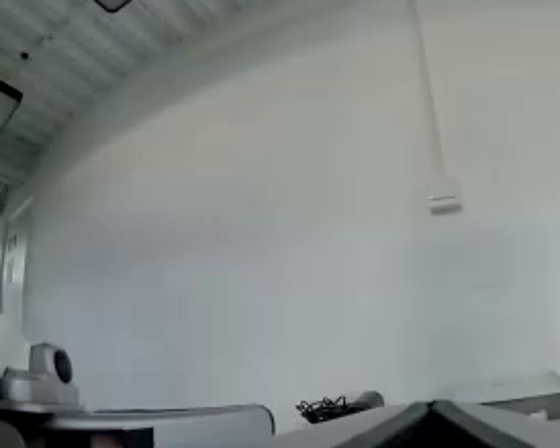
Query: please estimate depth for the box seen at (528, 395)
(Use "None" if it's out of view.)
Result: About 405 mm
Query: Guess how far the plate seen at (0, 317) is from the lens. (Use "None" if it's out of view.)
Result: None
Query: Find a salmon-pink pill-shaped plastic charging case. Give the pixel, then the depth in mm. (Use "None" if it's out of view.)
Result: None
